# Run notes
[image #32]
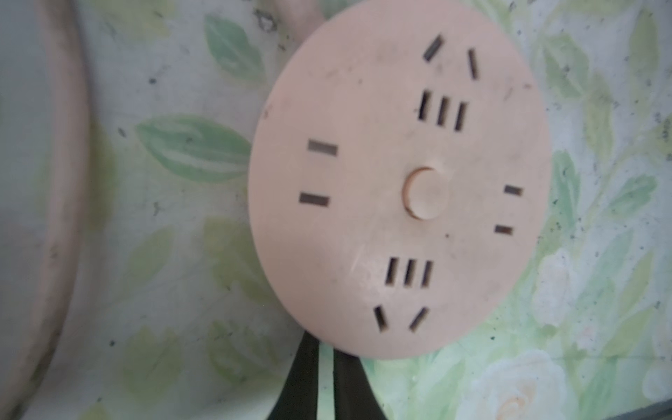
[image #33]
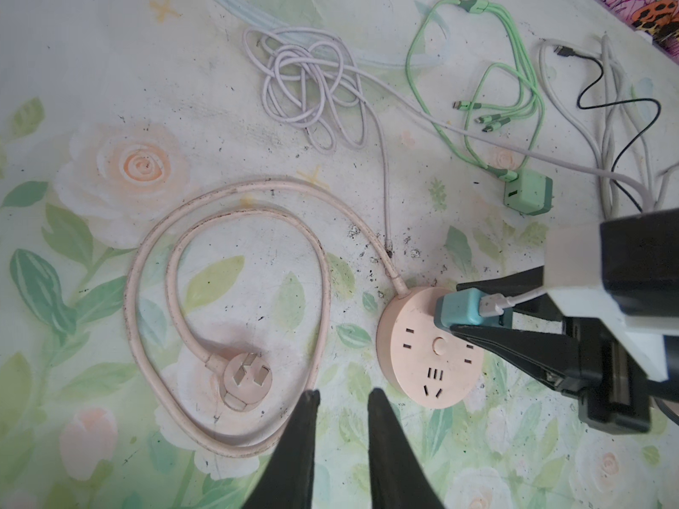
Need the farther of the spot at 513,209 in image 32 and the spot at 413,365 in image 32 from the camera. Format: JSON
{"answer": "spot at 413,365 in image 32"}
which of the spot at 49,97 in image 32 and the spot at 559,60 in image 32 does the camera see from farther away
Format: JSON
{"answer": "spot at 559,60 in image 32"}
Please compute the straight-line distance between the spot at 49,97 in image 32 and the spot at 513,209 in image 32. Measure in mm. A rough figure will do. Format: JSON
{"answer_mm": 145}
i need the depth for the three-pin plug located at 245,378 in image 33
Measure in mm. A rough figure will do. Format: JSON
{"answer_mm": 216}
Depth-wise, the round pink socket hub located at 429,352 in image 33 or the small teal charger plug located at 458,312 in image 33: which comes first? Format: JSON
{"answer": "small teal charger plug"}
